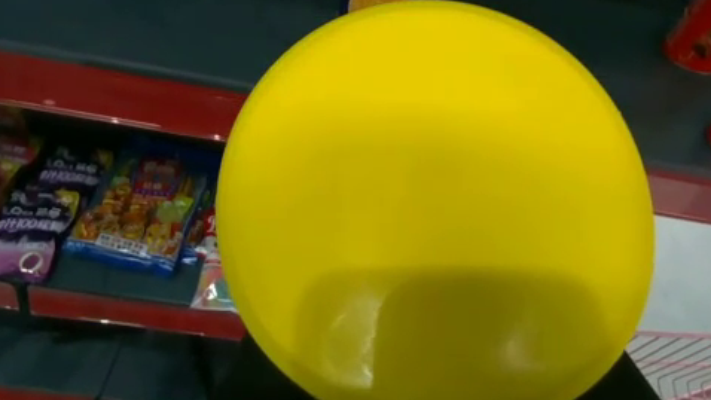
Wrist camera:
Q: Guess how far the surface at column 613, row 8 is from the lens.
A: 57.2 centimetres, roughly.
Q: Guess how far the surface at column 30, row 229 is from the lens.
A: 72.7 centimetres, roughly.
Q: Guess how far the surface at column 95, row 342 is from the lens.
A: 105.4 centimetres, roughly.
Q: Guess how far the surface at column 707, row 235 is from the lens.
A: 155.0 centimetres, roughly.
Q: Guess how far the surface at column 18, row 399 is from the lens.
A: 101.4 centimetres, roughly.
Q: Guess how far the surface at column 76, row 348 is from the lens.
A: 104.6 centimetres, roughly.
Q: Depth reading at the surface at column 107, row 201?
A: It's roughly 75.4 centimetres from the lens.
